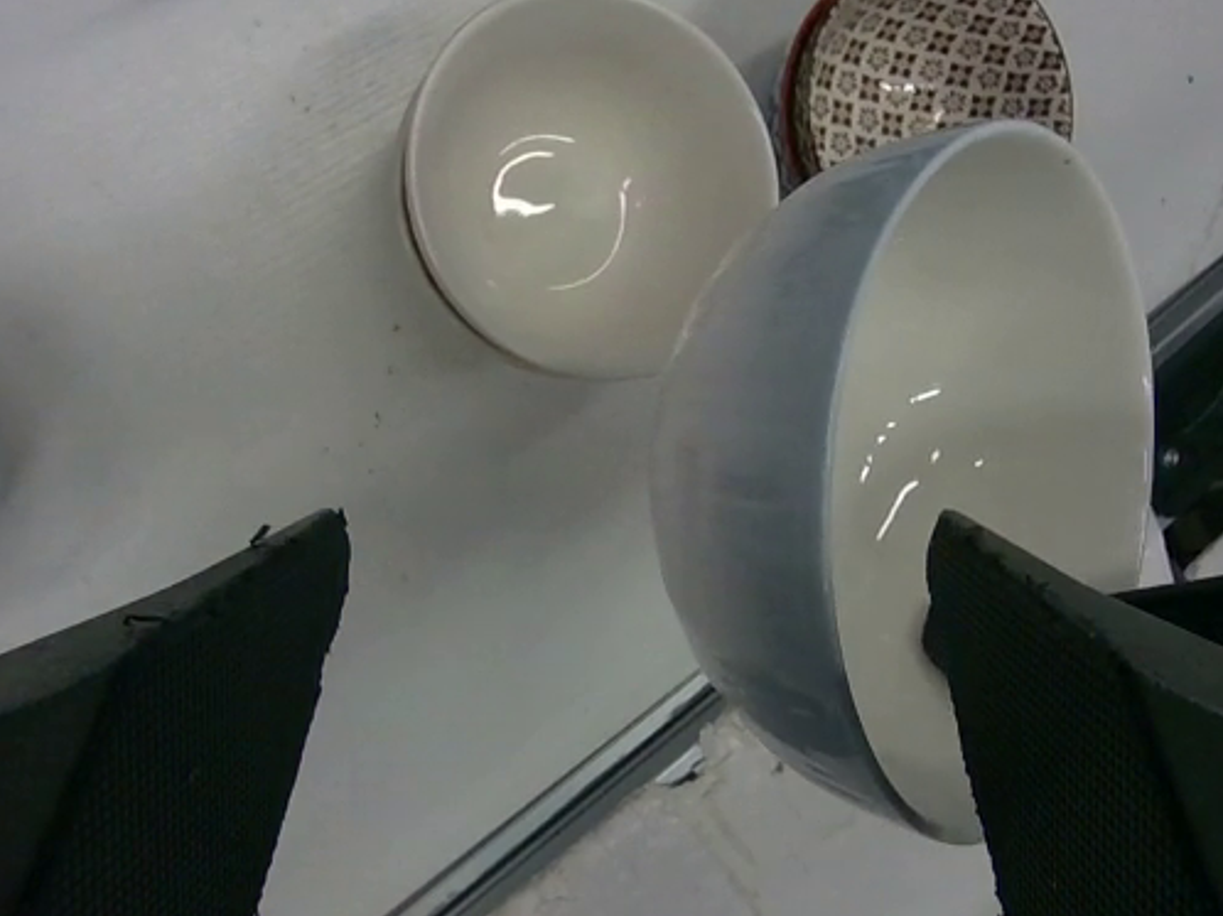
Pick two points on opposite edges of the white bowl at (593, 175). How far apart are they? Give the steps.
Real span ≈ 11.5 cm
Opposite edges: (470, 327), (682, 20)
Span in the image = sqrt((682 - 470)^2 + (327 - 20)^2) = 373 px
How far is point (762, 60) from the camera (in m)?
0.40
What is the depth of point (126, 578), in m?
0.32
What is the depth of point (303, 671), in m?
0.13
